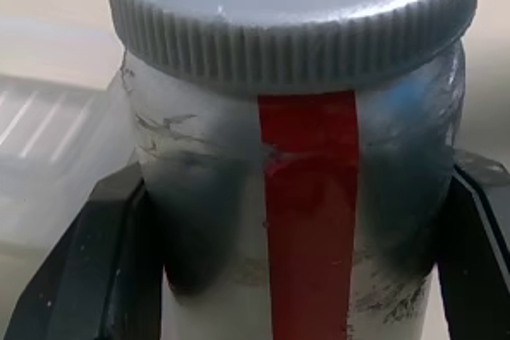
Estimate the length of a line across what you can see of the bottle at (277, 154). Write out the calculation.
Physical span ≈ 4.7 cm
Opposite edges: (138, 135), (449, 179)
Span in pixels = √((449 - 138)² + (179 - 135)²) = 314 px
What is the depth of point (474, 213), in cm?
10.0
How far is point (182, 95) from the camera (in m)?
0.087
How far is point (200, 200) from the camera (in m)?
0.095
